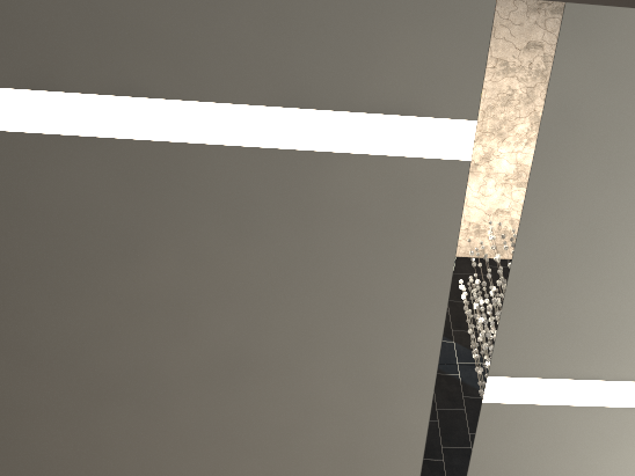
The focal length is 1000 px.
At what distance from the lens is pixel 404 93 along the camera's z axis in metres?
4.83

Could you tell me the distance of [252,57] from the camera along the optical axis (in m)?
4.75

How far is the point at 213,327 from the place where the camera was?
5.51m

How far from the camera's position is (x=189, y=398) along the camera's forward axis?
5.78 m

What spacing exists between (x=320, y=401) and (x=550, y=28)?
7.71 feet

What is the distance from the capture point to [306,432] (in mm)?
5920

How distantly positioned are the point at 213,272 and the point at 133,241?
1.36 ft

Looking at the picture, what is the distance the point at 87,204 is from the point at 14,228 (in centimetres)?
39

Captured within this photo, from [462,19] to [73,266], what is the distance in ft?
7.35

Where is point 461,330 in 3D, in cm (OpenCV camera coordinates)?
(79, 49, 552)

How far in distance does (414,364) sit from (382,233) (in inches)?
33.8

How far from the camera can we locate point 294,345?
18.3 ft

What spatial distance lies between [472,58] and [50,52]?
5.96 feet

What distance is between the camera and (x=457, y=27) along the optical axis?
468 cm

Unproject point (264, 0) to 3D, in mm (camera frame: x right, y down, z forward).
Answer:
(-206, -946, 4630)

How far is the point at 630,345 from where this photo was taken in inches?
220

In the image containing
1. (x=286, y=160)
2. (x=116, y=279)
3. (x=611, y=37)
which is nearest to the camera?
(x=611, y=37)

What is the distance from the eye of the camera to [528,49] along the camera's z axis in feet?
15.5

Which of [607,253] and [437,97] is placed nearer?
[437,97]

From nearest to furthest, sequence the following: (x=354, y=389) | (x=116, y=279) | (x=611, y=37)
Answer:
(x=611, y=37), (x=116, y=279), (x=354, y=389)

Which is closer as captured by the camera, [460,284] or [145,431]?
[460,284]

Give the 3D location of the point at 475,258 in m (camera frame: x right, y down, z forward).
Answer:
(0.81, 0.10, 5.28)

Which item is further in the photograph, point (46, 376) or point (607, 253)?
point (46, 376)
